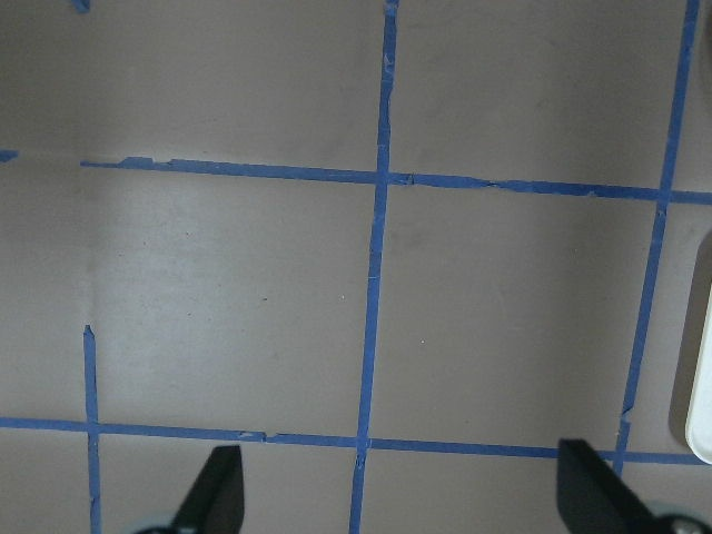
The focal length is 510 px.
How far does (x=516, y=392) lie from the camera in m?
0.465

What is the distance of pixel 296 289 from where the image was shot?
1.465 ft

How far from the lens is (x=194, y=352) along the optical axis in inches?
17.94

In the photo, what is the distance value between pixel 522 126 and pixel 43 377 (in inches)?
18.49

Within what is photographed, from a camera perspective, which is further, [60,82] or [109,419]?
[109,419]

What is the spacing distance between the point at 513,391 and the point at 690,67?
1.009 ft

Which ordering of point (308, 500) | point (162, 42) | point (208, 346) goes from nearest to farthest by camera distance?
1. point (162, 42)
2. point (208, 346)
3. point (308, 500)

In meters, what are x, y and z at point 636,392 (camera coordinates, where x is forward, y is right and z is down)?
(0.465, 0.249, 0.117)

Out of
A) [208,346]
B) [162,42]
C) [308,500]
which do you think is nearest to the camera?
[162,42]

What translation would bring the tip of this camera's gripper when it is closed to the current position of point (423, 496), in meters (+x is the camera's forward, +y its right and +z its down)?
(0.324, 0.046, 0.160)

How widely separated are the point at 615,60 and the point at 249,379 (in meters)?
0.409

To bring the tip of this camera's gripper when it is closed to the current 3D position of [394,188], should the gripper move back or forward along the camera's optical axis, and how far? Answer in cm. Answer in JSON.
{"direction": "forward", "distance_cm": 27.1}

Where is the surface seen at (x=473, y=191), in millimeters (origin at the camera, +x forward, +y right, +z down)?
(432, 93, -60)

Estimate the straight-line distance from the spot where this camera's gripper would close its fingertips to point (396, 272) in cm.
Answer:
29.0

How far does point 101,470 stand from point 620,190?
1.727 feet

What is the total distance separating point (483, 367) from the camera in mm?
460

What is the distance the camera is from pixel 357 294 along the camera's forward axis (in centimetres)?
44.7

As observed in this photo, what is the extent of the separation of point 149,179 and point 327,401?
24.6 centimetres

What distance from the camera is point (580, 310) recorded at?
0.451 metres

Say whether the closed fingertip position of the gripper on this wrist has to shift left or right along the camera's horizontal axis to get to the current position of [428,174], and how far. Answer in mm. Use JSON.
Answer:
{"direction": "right", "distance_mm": 44}

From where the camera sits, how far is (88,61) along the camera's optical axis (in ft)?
1.347

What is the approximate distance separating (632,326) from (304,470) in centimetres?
32.4

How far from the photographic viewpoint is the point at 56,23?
405 millimetres

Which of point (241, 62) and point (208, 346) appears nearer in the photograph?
point (241, 62)

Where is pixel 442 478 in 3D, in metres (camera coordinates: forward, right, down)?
(0.480, 0.074, 0.201)

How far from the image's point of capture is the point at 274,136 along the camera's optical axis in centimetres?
42.2

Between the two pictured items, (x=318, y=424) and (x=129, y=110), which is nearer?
(x=129, y=110)
